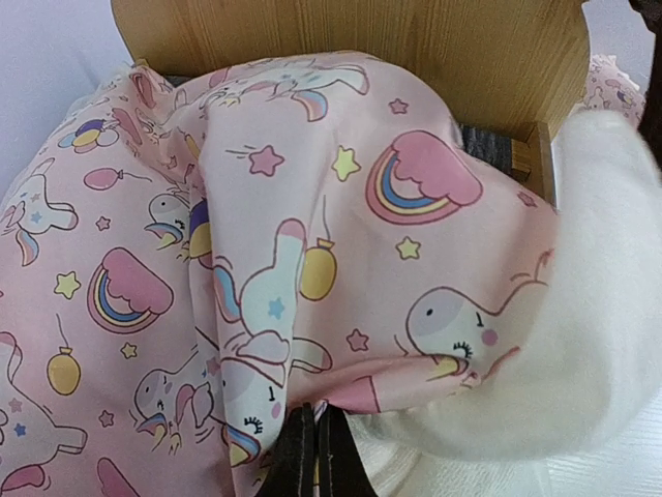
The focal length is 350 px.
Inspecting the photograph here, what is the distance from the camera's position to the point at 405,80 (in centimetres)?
11.8

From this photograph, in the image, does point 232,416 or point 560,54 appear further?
point 560,54

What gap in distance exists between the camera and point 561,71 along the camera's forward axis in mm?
177

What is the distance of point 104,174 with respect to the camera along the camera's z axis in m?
0.137

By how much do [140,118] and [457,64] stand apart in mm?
208

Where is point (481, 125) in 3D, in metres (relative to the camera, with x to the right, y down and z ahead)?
(0.124, -0.090, 0.243)

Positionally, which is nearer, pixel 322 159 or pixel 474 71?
pixel 322 159

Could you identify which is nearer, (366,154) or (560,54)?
(366,154)

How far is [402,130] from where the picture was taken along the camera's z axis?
10.3 cm

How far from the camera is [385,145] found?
0.103 metres

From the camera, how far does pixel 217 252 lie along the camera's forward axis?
9.5cm

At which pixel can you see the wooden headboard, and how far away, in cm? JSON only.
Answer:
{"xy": [413, 52], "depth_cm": 21.2}

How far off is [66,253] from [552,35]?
28.1 cm

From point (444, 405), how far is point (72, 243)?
145mm

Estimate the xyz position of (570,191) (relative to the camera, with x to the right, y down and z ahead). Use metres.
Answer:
(0.177, -0.036, 0.206)

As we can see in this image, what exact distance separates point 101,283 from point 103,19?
15.71 inches

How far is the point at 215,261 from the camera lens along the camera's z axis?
0.095 m

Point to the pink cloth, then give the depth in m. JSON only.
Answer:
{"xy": [269, 208], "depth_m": 0.095}

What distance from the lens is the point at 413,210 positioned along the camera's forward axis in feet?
0.310
